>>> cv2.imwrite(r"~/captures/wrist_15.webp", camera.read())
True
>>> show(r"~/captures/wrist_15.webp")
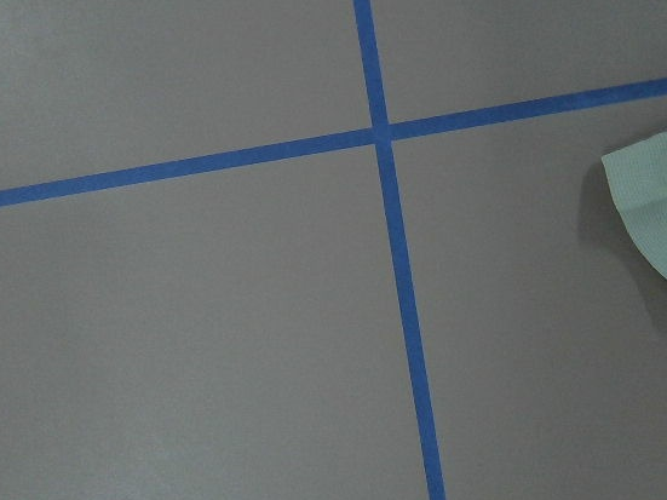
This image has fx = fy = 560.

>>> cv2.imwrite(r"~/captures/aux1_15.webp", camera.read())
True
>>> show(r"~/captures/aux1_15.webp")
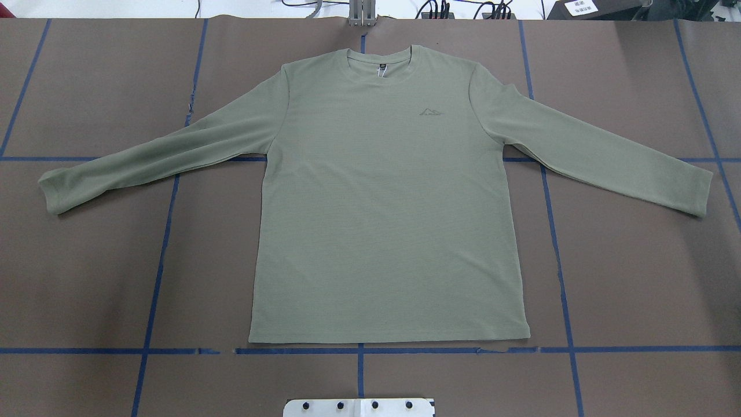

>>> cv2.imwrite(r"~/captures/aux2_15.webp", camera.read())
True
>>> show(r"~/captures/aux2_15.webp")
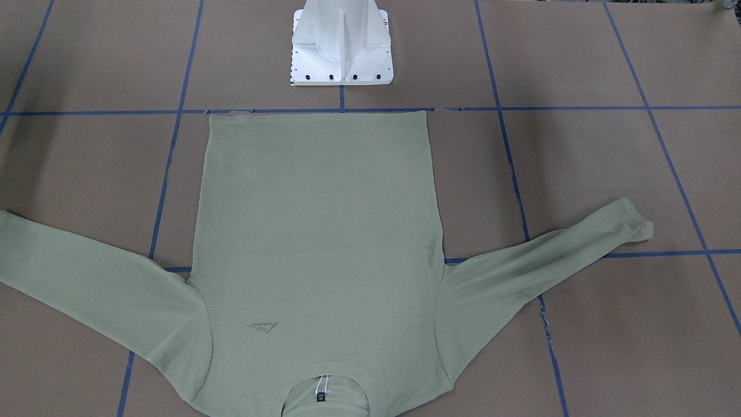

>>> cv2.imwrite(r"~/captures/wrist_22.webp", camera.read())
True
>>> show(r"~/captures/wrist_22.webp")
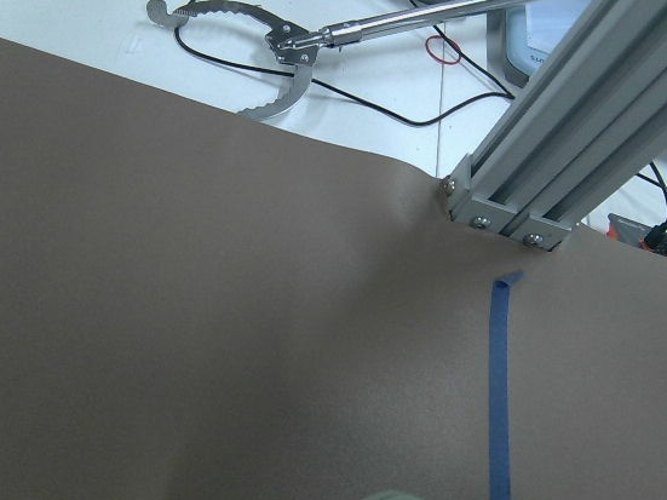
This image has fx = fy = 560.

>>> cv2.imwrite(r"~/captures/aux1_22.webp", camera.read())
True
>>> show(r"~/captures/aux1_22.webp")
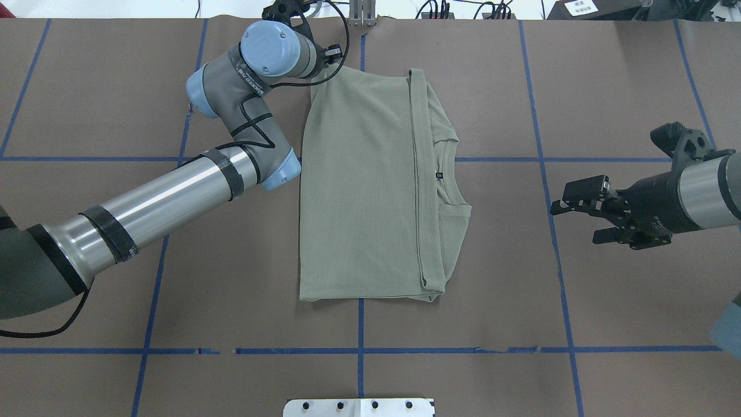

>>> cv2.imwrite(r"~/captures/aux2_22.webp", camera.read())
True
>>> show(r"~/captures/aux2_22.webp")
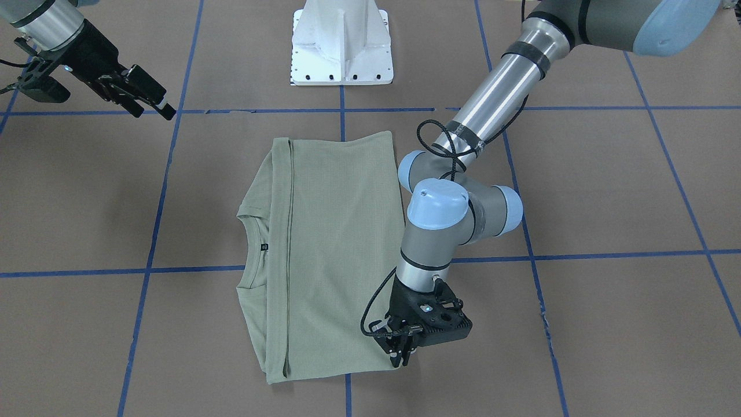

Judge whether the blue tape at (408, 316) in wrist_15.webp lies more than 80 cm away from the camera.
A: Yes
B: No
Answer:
B
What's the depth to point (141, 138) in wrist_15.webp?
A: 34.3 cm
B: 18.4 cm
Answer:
A
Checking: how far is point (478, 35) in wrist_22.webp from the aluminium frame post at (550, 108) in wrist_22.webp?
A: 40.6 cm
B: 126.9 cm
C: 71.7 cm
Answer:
A
